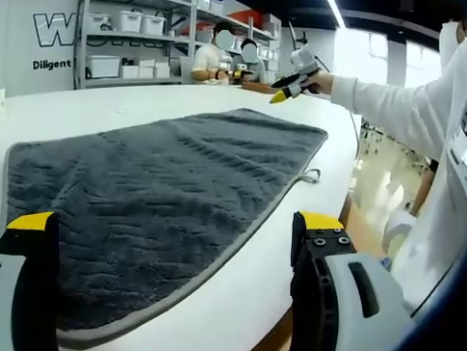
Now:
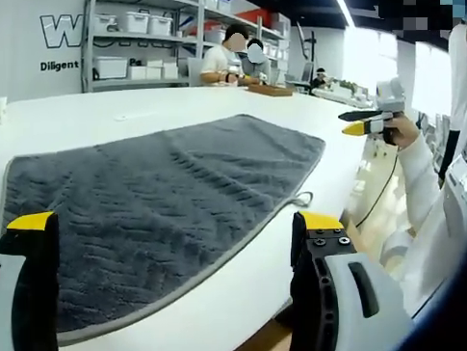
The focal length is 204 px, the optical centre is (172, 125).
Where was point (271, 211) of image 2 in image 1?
[285, 185]
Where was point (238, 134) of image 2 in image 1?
[241, 123]
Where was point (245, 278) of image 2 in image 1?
[277, 244]
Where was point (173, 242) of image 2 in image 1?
[202, 214]
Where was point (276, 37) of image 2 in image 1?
[267, 37]
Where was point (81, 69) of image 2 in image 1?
[73, 68]
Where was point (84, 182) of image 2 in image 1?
[96, 164]
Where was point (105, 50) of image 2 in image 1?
[98, 49]
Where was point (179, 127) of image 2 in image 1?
[182, 117]
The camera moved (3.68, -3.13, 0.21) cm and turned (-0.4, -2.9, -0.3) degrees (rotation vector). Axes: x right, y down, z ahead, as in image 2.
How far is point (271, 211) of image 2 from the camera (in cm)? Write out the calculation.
Same point in image 1: (285, 185)
Lens distortion: too large to triangulate
Estimated depth ~ 22.7 cm
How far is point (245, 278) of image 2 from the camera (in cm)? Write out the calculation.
Same point in image 1: (277, 244)
Lens distortion: too large to triangulate
Estimated depth ~ 14.0 cm
